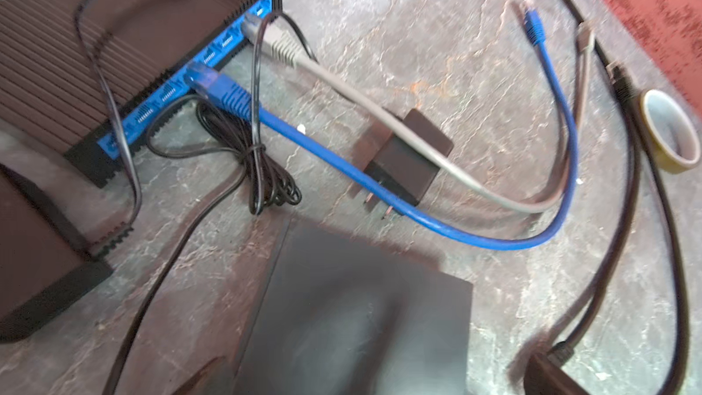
If the photo is flipped horizontally, on which side of the ribbed black switch would the loose blue plug at column 532, row 25 appear: left or right? Answer: left
Suppose you tipped the photo onto its side so its top edge faced right. Which of the loose blue plug at column 532, row 25 or the tape roll would sit nearer the right edge? Answer: the loose blue plug
If a gripper meant to grasp the leftmost of the loose blue plug at column 532, row 25 or the grey plug at column 273, row 41 in the image slipped onto the other one, which did it end up grasping? Answer: the loose blue plug
On a slide of this picture viewed from its printed side, which way from the black power adapter is the grey plug at column 273, row 41, left or right? Answer: left
Suppose someone mistakenly exchanged the positions of the black power adapter and the tape roll. Would the tape roll end up on the left or right of the black power adapter from this camera's view? Answer: left
Which of the black power adapter or the grey plug at column 273, row 41 would a wiper moving downward from the image's top border reach sooner? Answer: the grey plug
